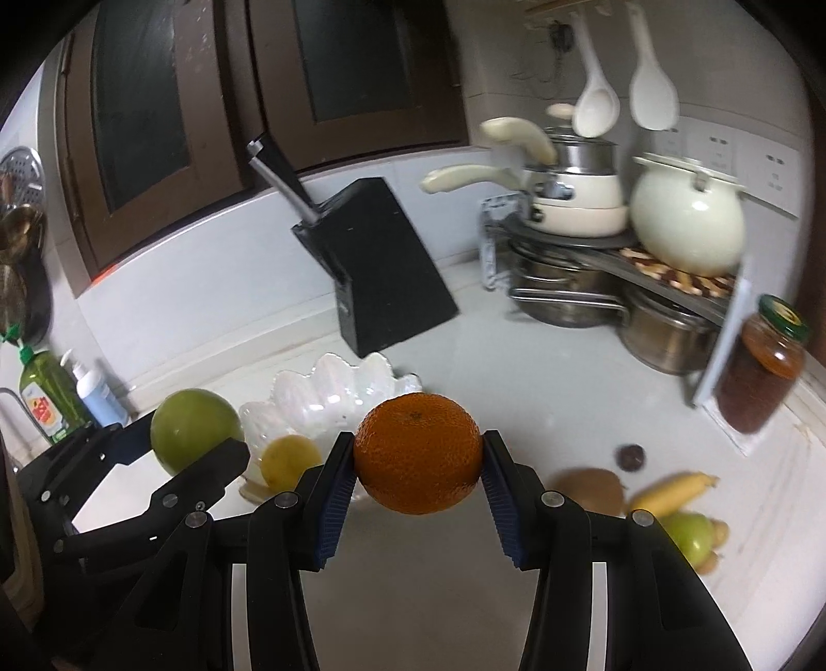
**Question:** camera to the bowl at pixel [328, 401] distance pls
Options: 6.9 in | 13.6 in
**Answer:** 13.6 in

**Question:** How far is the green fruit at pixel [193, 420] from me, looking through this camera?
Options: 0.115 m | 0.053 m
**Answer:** 0.115 m

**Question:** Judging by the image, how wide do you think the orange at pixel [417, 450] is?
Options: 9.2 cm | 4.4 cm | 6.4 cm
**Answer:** 4.4 cm

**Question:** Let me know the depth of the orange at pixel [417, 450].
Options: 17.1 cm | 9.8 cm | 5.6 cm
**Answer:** 9.8 cm

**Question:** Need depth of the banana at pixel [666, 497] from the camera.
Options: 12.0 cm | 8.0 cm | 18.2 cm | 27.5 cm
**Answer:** 18.2 cm

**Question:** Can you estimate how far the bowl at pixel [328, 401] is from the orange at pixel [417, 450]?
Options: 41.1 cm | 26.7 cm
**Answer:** 26.7 cm

